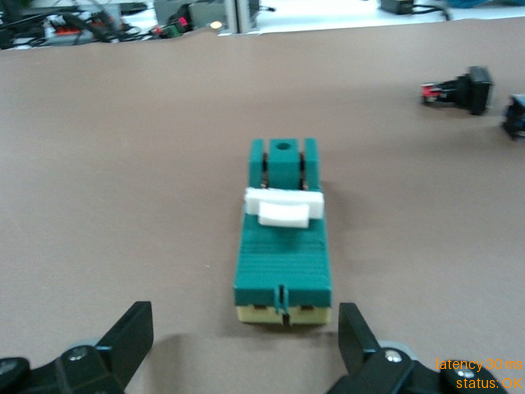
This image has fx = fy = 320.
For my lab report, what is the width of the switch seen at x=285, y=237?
roughly 4.3 cm
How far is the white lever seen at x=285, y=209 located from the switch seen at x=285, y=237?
roughly 1.5 cm
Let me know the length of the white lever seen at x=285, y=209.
roughly 4.1 cm
